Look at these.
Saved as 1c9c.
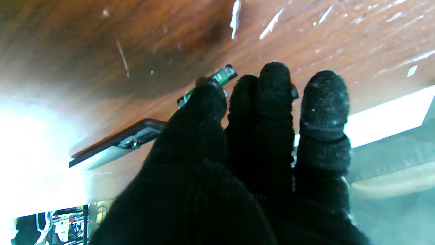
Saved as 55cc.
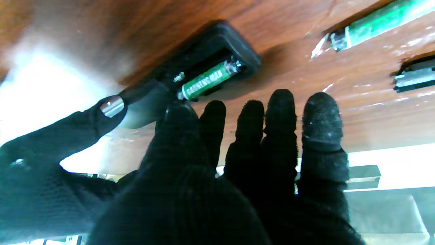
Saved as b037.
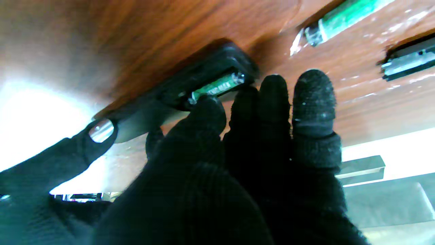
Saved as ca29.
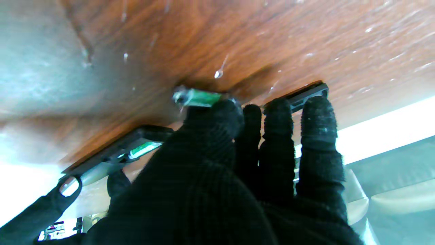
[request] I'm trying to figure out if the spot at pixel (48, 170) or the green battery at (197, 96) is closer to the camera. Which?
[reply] Of the spot at pixel (48, 170) and the green battery at (197, 96), the one in front from the camera's view is the green battery at (197, 96).
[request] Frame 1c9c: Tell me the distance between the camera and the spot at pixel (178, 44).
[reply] Seen from the camera, the spot at pixel (178, 44) lies at a depth of 108 mm.
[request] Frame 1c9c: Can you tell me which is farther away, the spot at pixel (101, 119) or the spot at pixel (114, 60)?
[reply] Out of the spot at pixel (101, 119) and the spot at pixel (114, 60), the one further from the camera is the spot at pixel (101, 119).
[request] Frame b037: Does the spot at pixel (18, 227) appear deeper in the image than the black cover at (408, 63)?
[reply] No.
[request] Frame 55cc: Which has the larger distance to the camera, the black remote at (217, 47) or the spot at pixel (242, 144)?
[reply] Comparing how far the black remote at (217, 47) and the spot at pixel (242, 144) are from the camera, the farther is the spot at pixel (242, 144).
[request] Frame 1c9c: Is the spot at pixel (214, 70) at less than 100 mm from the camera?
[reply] No.
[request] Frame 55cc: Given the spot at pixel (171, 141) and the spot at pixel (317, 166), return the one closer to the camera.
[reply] Looking at the spot at pixel (171, 141) and the spot at pixel (317, 166), what sits nearer the lens is the spot at pixel (171, 141).
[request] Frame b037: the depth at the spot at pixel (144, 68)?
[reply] The range from the camera to the spot at pixel (144, 68) is 107 mm.
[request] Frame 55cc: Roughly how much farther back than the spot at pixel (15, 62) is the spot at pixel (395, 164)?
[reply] The depth offset of the spot at pixel (395, 164) relative to the spot at pixel (15, 62) is 279 mm.
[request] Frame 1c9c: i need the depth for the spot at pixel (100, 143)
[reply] Judging by eye, the spot at pixel (100, 143) is 201 mm from the camera.
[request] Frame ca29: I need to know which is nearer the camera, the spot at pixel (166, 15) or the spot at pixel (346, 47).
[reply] Out of the spot at pixel (166, 15) and the spot at pixel (346, 47), closest to the camera is the spot at pixel (166, 15).
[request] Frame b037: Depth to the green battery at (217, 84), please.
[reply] The distance between the lens and the green battery at (217, 84) is 114 mm.
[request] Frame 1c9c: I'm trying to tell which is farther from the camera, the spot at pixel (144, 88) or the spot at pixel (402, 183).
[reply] Measured from the camera, the farther of the spot at pixel (144, 88) and the spot at pixel (402, 183) is the spot at pixel (402, 183).
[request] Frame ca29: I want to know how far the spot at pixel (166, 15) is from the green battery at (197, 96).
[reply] The estimated distance from the green battery at (197, 96) to the spot at pixel (166, 15) is 51 mm.
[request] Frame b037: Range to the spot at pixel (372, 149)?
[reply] The z-distance from the camera to the spot at pixel (372, 149) is 411 mm.
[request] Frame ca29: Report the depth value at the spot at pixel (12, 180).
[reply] The spot at pixel (12, 180) has a depth from the camera of 175 mm.
